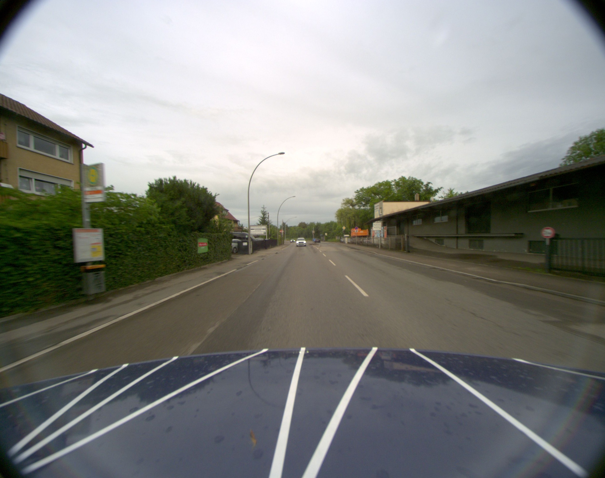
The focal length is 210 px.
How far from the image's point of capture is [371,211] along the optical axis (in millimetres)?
52864

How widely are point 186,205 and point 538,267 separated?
17.5 meters

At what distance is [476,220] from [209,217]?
2108 centimetres

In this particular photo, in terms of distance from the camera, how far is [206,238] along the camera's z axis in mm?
12236

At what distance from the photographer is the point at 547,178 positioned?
9190mm

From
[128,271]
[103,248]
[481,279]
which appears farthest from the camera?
[481,279]

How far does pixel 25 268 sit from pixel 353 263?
13193 mm

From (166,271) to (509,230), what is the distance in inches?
827

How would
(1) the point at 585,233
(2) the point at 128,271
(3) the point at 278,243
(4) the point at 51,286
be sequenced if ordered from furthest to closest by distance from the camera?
(3) the point at 278,243 > (1) the point at 585,233 > (2) the point at 128,271 > (4) the point at 51,286

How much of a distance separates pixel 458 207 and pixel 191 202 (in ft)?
66.4

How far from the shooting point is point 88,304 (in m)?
5.39

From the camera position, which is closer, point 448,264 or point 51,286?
point 51,286

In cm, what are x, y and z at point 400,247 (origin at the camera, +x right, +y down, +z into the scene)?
(956, 55, 2094)

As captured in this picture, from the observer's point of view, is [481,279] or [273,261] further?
[273,261]

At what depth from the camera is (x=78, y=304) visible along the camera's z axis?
5394 millimetres

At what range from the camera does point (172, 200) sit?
10229 millimetres

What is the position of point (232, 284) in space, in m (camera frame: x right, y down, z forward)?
(-2.72, 1.65, 8.11)

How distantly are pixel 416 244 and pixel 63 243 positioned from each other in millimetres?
26266

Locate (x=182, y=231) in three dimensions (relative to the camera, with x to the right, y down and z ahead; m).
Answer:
(-5.67, -0.44, 9.93)

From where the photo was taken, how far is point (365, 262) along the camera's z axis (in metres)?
14.6

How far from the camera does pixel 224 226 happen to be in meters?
15.1

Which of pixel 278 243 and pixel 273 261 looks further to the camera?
pixel 278 243

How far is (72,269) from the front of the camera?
511 centimetres
